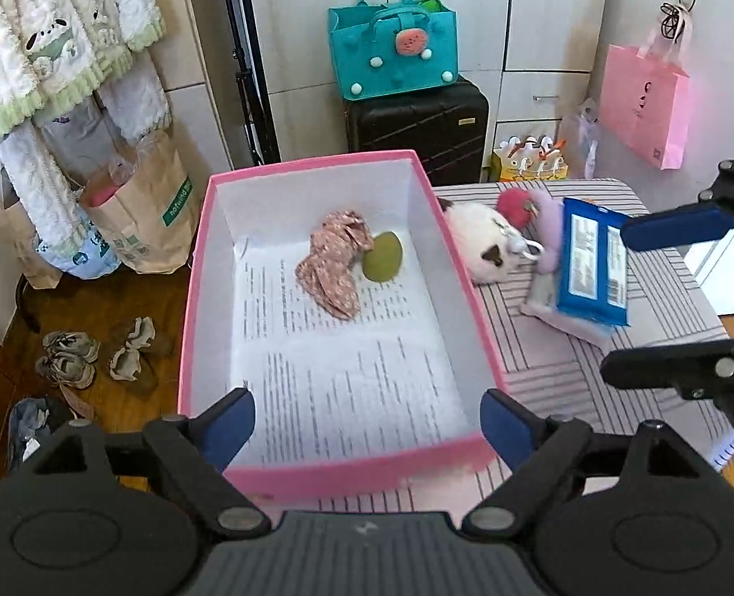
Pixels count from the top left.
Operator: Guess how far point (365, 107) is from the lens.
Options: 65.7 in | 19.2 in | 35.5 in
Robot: 35.5 in
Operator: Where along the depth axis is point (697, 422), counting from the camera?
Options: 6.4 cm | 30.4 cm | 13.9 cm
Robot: 30.4 cm
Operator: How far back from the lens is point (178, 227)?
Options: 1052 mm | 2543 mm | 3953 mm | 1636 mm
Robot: 1052 mm
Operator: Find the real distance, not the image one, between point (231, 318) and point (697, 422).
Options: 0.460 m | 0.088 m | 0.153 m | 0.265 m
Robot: 0.460 m
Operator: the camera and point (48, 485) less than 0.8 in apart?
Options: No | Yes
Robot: No
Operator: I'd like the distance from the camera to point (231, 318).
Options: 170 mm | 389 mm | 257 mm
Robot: 389 mm
